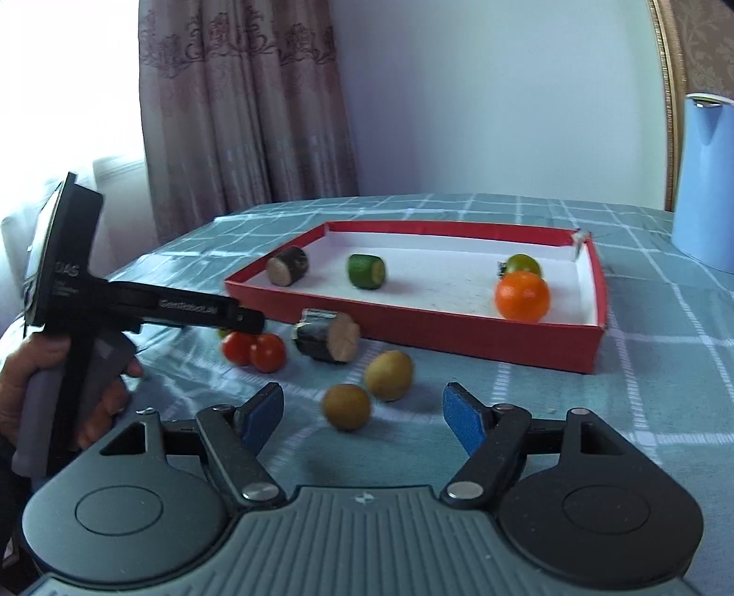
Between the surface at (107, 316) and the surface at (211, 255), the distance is 37.5 cm.
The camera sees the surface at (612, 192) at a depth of 85.2 cm.
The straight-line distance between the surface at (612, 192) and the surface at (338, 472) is 112.5 cm.
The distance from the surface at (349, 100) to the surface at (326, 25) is 38.1 cm.
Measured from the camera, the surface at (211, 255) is 52.3 cm away.
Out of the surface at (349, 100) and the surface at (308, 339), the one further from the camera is the surface at (349, 100).
